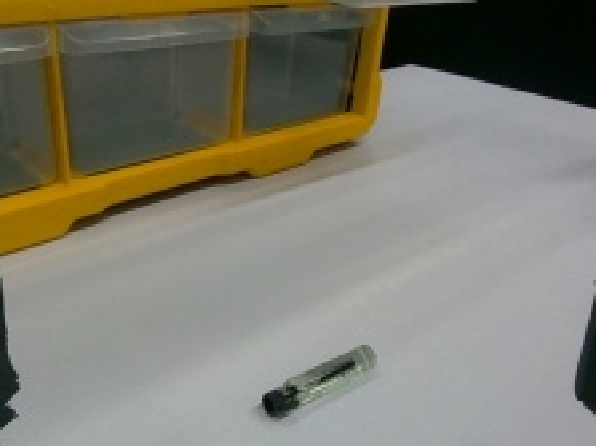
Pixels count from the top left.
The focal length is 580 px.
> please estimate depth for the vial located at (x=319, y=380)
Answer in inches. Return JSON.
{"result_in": 8.5}
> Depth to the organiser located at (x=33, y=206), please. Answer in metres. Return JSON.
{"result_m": 0.279}
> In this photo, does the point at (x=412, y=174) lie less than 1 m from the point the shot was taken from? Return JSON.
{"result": true}
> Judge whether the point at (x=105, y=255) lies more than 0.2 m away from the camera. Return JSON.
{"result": true}
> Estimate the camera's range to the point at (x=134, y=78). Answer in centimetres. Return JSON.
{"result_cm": 31.1}
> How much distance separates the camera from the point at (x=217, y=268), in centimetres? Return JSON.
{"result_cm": 28.8}
